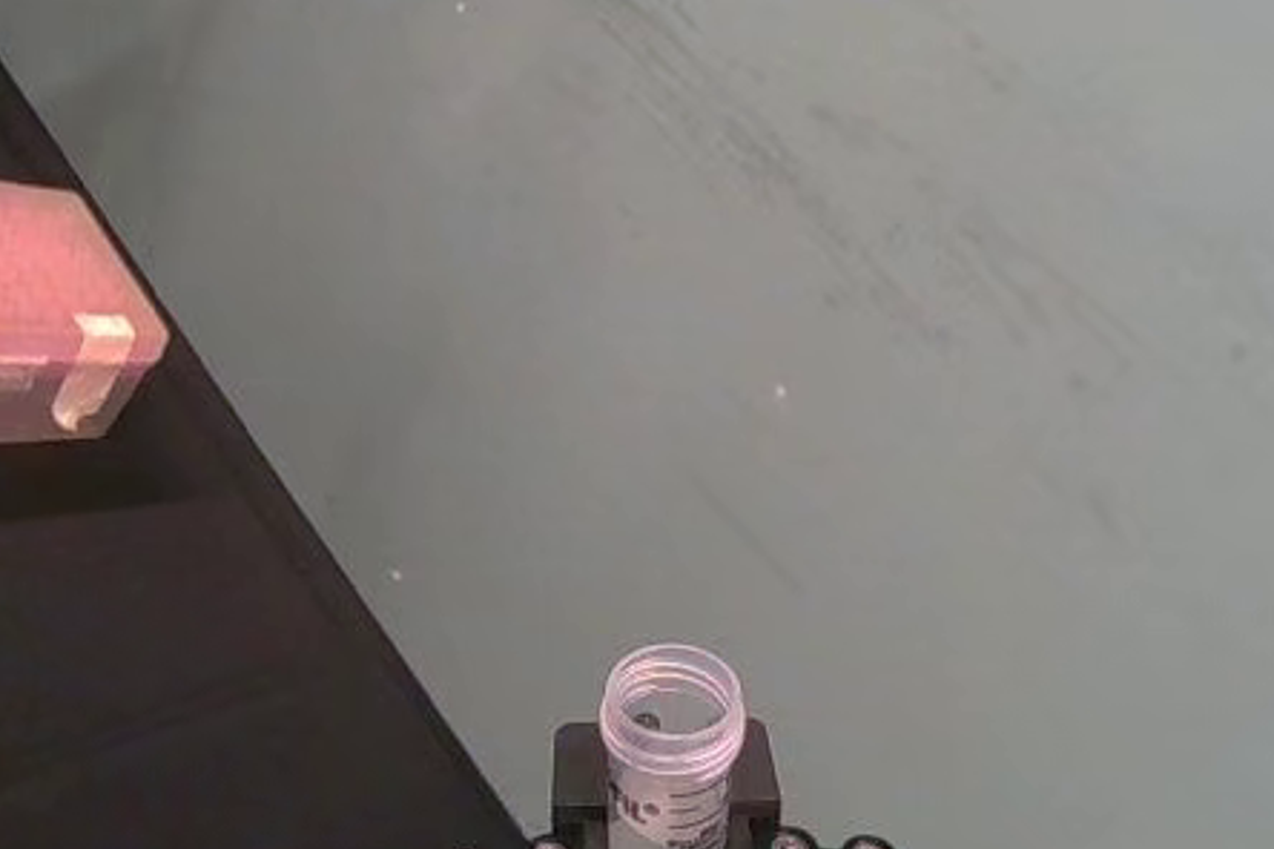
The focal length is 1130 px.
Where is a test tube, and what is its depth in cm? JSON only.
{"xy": [675, 718], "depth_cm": 14.6}
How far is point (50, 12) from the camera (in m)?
1.133
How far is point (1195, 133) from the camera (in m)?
0.590
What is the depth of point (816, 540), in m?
0.712
